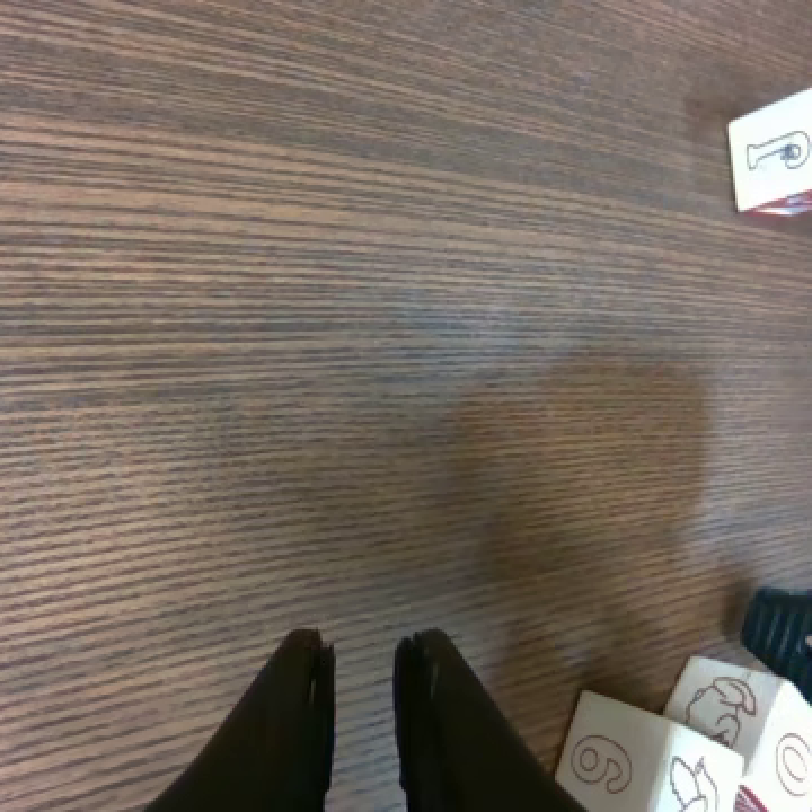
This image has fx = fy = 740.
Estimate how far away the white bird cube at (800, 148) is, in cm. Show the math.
True span ≈ 3.5 cm
Edge pixels: (793, 94), (809, 208)
Span in pixels = sqrt((809 - 793)^2 + (208 - 94)^2) = 115 px
Depth = focal length * true span / span in pixels = 740 * 3.5 / 115 = 22.5 cm
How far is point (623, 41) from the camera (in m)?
0.216
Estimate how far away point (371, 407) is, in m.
0.164
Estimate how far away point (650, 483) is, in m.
0.209
